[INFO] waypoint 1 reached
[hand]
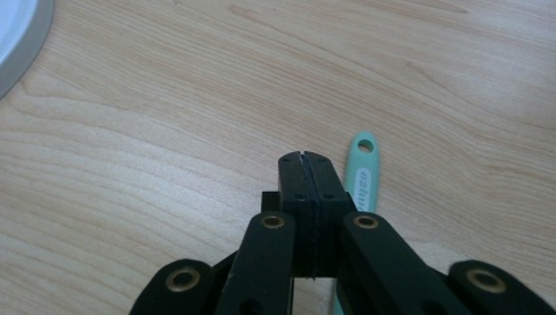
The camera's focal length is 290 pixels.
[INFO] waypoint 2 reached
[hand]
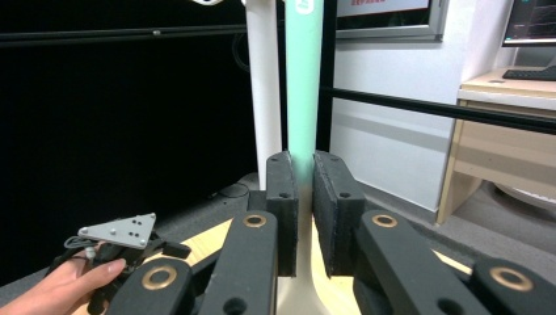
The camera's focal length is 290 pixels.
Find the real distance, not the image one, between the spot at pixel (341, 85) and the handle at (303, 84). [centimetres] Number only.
171.9
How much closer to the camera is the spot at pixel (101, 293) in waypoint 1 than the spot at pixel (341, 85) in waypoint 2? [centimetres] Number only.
159.8
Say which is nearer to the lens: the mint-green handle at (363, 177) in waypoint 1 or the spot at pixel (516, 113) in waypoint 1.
mint-green handle at (363, 177) in waypoint 1
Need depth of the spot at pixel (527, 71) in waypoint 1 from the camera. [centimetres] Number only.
16.4
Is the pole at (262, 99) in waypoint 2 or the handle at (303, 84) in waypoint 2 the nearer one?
handle
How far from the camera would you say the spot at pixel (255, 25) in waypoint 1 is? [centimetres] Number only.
18.0
